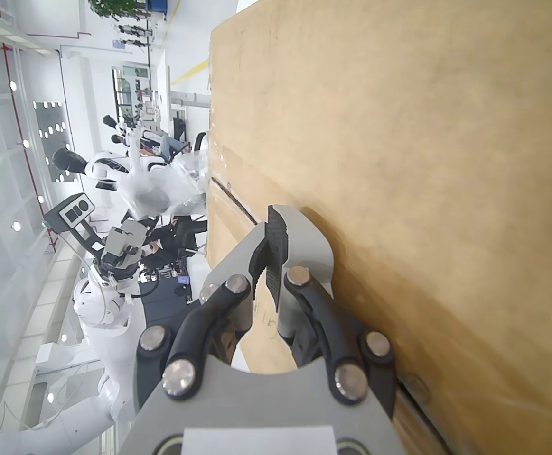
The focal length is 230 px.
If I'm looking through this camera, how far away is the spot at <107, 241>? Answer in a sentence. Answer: The estimated depth of the spot at <107, 241> from the camera is 1.1 ft.
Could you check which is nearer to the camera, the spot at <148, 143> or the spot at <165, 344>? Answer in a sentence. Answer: Measured from the camera, the closer of the spot at <148, 143> and the spot at <165, 344> is the spot at <165, 344>.
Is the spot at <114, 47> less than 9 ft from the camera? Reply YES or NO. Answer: NO
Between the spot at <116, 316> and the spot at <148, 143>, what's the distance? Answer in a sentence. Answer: From the spot at <116, 316> to the spot at <148, 143> it is 12.6 ft.
